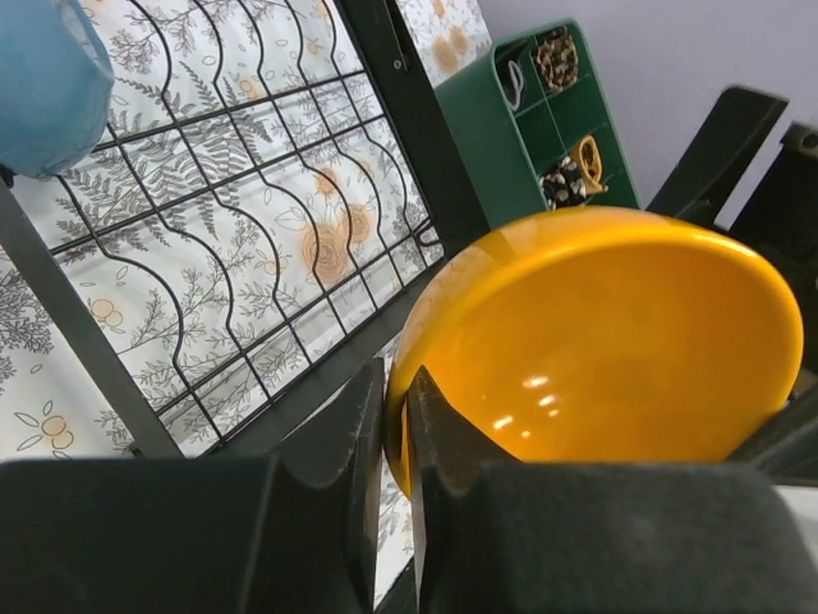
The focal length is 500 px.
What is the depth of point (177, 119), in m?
0.299
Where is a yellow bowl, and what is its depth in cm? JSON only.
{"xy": [589, 333], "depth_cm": 16.9}
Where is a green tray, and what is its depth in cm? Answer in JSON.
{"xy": [506, 147], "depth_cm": 43.3}
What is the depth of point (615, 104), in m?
0.584
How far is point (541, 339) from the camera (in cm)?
17.1
